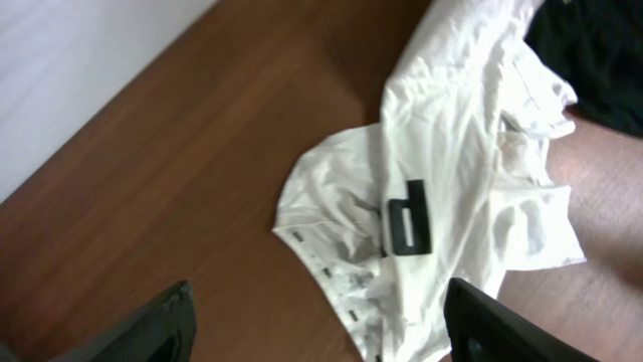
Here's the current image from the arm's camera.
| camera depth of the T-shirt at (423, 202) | 37.9 centimeters |
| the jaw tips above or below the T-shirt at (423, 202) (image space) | below |
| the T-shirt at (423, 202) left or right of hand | right |
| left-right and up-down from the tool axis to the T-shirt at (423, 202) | right: 11.7 centimeters and down: 11.6 centimeters |
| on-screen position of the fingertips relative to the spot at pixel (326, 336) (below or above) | above |
